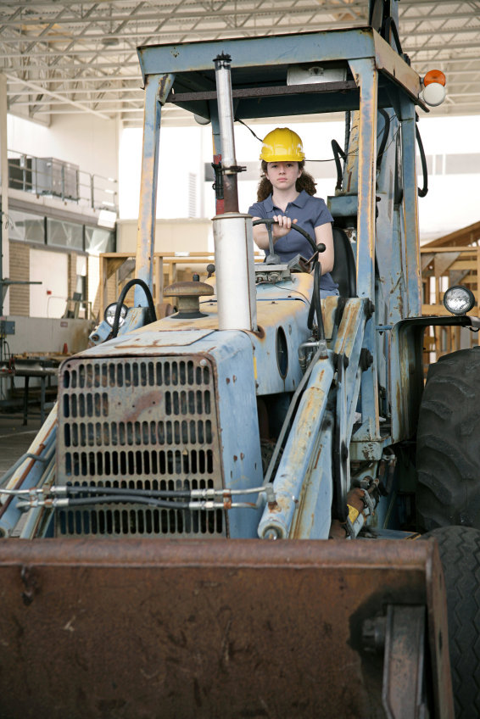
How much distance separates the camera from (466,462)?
3.79 metres

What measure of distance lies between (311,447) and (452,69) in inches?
1191

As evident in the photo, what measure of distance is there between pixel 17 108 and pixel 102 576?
33.6m

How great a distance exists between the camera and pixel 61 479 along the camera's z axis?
2.48m

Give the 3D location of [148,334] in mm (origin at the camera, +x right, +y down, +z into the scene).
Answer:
(-318, -87, 2805)

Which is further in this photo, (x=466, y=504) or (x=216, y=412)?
(x=466, y=504)

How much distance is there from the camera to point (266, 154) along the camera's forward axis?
4164 millimetres

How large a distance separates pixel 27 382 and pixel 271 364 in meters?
12.1

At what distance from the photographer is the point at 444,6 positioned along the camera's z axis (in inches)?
968

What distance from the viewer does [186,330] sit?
9.36 feet

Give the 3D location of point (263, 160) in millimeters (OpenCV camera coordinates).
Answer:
(125, -1066, 4312)

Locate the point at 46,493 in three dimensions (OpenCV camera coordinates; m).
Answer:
(-0.59, 0.41, 2.44)

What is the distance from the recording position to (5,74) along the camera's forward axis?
26922 mm

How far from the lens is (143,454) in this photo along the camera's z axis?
2416 millimetres

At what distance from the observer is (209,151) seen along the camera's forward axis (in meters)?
34.0

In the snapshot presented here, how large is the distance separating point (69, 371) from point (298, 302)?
1.32m

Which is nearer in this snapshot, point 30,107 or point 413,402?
point 413,402

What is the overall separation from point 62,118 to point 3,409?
20.9m

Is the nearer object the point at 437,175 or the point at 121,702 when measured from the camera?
the point at 121,702

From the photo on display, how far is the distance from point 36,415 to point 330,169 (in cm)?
1970

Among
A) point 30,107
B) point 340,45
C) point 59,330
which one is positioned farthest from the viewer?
point 30,107

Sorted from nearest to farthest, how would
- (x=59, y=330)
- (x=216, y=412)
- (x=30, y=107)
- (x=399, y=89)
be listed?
(x=216, y=412) → (x=399, y=89) → (x=59, y=330) → (x=30, y=107)

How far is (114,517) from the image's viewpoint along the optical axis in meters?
2.46
